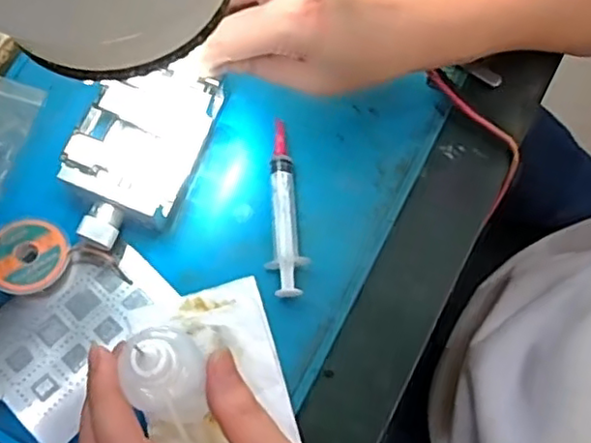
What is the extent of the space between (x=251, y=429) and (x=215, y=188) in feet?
0.494

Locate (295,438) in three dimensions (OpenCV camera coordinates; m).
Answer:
(0.000, 0.110, 0.319)

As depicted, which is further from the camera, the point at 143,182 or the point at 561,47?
the point at 561,47

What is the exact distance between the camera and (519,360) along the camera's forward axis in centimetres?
40.4

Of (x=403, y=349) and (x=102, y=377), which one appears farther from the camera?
(x=403, y=349)

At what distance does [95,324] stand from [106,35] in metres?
0.187

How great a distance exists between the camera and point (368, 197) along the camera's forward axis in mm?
366

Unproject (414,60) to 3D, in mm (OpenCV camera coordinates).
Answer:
(63, -86, 337)

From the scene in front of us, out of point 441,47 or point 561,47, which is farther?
point 561,47

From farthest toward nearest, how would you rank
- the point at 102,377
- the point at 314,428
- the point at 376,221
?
1. the point at 376,221
2. the point at 314,428
3. the point at 102,377

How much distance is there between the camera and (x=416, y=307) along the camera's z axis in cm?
35.1

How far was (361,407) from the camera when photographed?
0.335 meters

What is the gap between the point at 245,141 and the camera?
373mm

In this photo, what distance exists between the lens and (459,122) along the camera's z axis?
379mm

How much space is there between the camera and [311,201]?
1.190ft

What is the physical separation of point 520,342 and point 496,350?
0.059ft

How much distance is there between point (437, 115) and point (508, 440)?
0.654 feet

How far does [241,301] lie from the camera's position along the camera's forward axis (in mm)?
345

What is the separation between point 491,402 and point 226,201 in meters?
0.214

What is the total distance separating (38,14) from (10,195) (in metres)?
0.199

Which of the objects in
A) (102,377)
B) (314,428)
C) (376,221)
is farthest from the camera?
(376,221)

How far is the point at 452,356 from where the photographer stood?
1.632ft

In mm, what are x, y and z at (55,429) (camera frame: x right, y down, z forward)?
(-120, 104, 314)
